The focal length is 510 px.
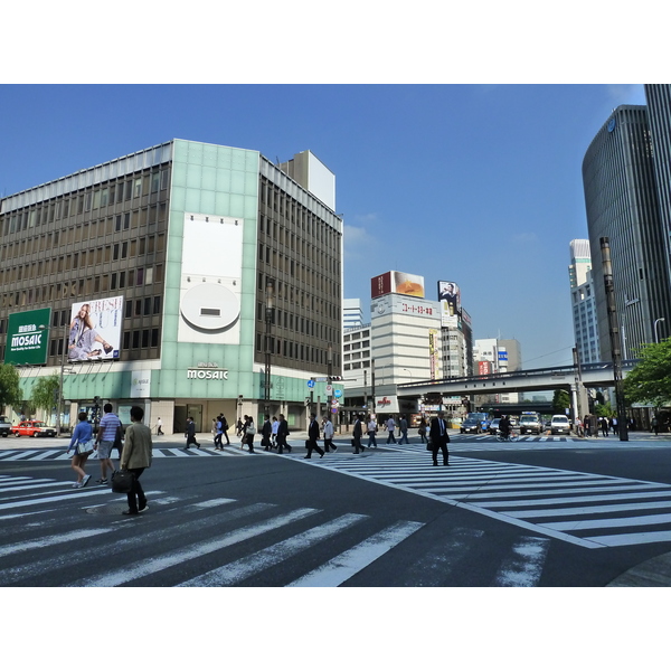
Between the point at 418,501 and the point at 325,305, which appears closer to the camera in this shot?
the point at 418,501

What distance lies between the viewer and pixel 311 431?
2067 cm

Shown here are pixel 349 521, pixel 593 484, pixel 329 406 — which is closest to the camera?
pixel 349 521

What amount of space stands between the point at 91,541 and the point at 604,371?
58177 millimetres

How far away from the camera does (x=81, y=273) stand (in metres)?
53.1

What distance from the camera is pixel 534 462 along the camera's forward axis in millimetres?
17953

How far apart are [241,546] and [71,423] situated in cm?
5167

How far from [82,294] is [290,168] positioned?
33.0 m

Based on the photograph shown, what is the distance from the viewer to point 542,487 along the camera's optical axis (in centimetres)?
1150

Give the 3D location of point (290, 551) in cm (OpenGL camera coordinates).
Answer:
(-52, -246, -579)

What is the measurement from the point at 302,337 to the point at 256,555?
5248 centimetres

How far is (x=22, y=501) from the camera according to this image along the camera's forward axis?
9422mm

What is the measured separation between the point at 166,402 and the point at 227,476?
34887 millimetres

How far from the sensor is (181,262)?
4772cm

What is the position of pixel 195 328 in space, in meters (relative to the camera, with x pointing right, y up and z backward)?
(-13.06, 0.68, -47.38)

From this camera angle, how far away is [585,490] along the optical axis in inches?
428

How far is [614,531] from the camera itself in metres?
6.93

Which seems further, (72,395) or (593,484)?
(72,395)

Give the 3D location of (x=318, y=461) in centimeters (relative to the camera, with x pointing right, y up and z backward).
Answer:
(-66, -480, -1941)

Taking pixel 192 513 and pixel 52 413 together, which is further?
pixel 52 413

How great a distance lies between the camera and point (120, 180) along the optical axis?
5262 cm

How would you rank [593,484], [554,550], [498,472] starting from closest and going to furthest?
[554,550] → [593,484] → [498,472]

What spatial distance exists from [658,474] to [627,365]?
45.2 meters
